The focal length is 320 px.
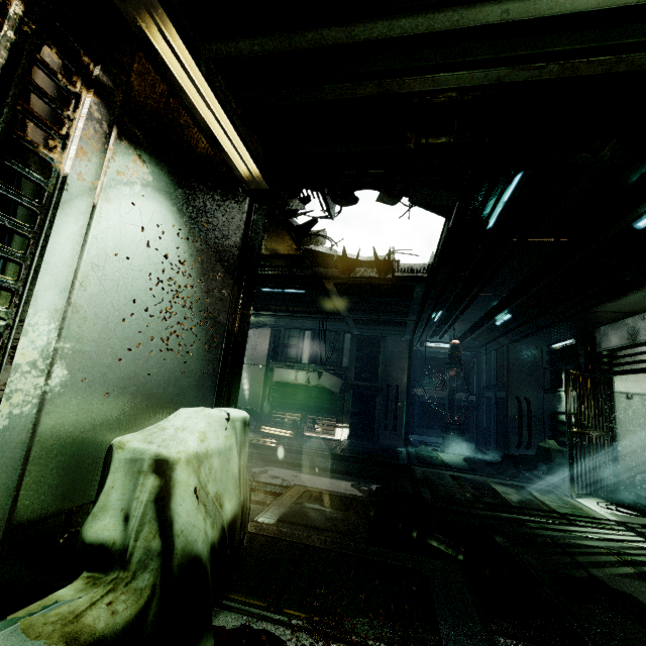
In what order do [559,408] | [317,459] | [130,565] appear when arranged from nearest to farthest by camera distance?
[130,565]
[317,459]
[559,408]

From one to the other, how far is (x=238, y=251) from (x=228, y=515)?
2.37 meters

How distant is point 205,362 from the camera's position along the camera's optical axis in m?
2.85

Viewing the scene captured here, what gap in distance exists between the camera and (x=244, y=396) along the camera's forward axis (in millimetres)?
14289

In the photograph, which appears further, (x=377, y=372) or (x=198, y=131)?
(x=377, y=372)

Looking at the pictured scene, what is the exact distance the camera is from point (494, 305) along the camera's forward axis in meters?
9.98

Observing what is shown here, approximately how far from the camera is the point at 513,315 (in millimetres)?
10477

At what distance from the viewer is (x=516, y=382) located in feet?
40.2

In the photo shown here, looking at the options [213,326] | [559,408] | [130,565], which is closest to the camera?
[130,565]

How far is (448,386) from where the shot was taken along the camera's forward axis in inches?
570

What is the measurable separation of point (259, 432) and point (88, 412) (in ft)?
36.5

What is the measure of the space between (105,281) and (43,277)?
13.8 inches

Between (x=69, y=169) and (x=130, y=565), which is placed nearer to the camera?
(x=130, y=565)

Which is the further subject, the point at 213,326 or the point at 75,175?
the point at 213,326

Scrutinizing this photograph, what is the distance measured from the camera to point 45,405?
61.4 inches

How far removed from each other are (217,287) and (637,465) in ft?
36.4

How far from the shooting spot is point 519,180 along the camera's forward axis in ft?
14.4

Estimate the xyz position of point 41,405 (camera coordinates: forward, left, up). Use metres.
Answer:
(1.54, 1.34, -0.39)

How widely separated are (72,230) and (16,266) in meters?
0.30

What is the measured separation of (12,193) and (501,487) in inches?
379

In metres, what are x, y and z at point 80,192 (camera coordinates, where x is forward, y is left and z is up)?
(1.63, 1.23, 0.66)

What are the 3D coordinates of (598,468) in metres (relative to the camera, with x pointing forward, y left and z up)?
(8.36, -7.12, -3.77)

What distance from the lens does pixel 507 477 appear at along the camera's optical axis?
29.2 feet
